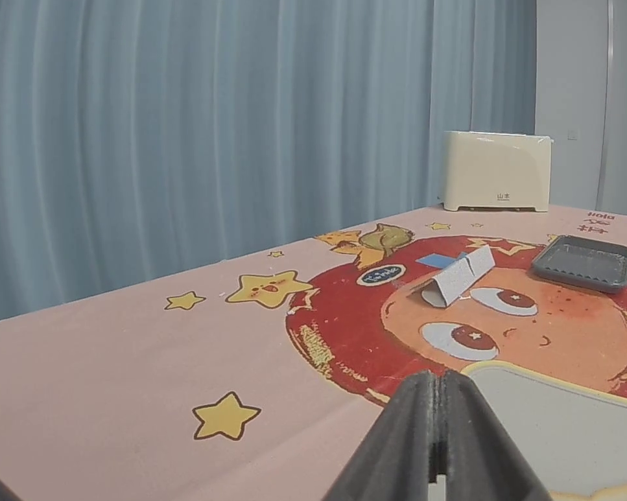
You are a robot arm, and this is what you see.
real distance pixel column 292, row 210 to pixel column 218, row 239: 25.6 cm.
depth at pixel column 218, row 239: 95.2 cm.
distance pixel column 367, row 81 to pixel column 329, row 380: 117.3 cm.
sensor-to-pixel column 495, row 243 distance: 42.3 cm.
